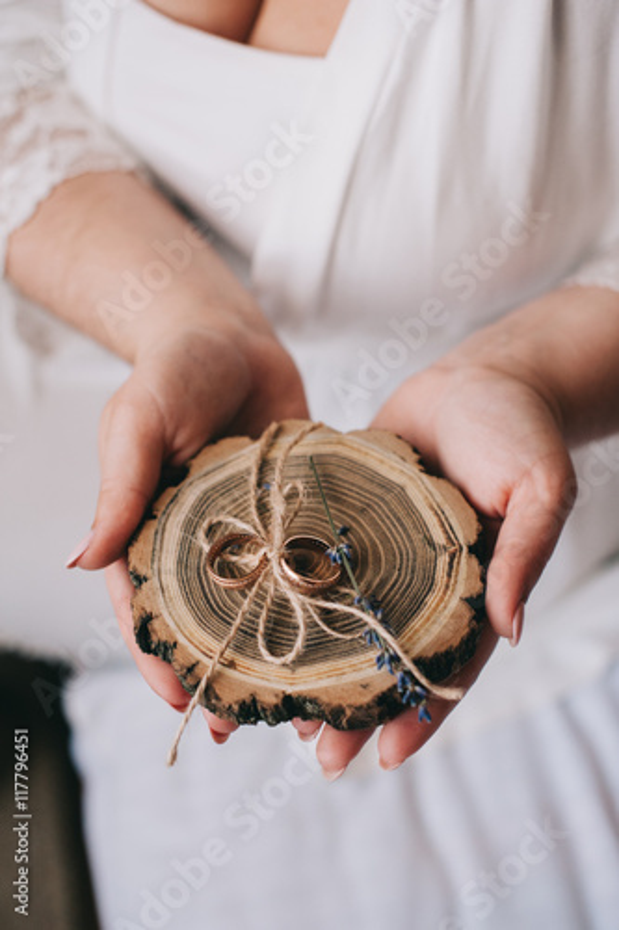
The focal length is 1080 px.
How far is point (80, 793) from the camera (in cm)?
51.3
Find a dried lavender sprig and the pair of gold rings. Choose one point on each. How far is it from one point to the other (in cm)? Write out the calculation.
Dried lavender sprig: pixel (374, 609), depth ≈ 36.1 cm
Pair of gold rings: pixel (292, 562), depth ≈ 38.3 cm
Difference in the image plane ≈ 3.1 cm
Depth difference = 38.3 - 36.1 = 2.2 cm
Straight-line distance = √(difference in the image plane² + depth difference²) = √(3.1² + 2.2²) = 3.8 cm
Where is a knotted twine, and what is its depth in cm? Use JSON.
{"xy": [283, 583], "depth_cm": 36.9}
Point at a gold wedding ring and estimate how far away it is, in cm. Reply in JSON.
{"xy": [227, 547], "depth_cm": 39.0}
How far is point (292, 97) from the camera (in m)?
0.505
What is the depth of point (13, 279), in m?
0.571
